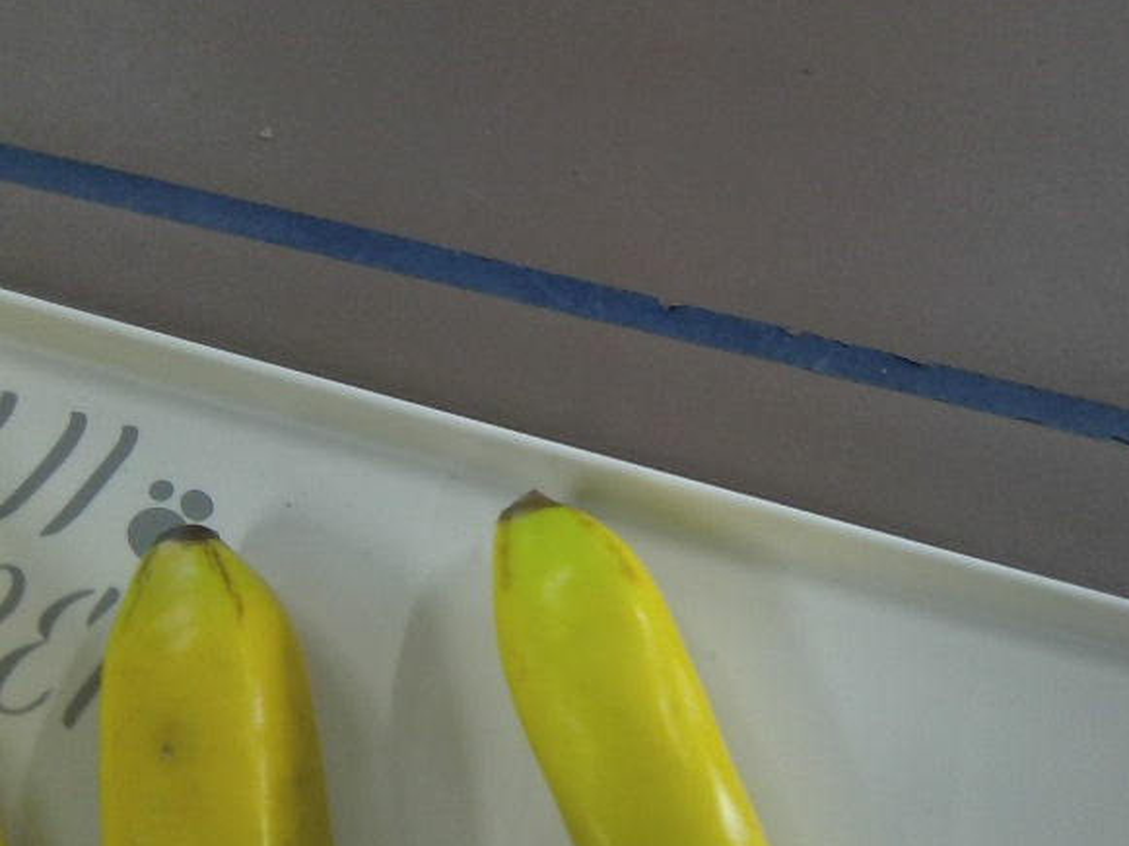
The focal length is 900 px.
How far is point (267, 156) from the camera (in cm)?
22.6
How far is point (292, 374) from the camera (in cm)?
20.5
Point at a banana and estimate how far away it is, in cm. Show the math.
Pixel: (615, 712)
Endpoints: (538, 755), (703, 693)
Size in the image = sqrt((703 - 538)**2 + (755 - 693)**2) = 176 px
Actual size ~ 3.3 cm
Distance = focal length * actual size / size in the image = 900 * 3.3 / 176 = 16.9 cm
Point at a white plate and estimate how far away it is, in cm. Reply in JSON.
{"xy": [978, 743], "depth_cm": 20.0}
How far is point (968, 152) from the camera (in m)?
0.244
